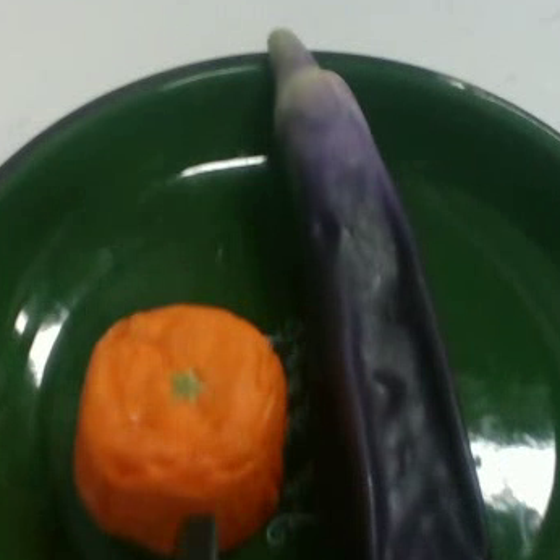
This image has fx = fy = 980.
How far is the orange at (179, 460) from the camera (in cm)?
24.9
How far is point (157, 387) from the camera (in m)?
0.24
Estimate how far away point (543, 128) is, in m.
0.30
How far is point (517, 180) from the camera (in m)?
0.30
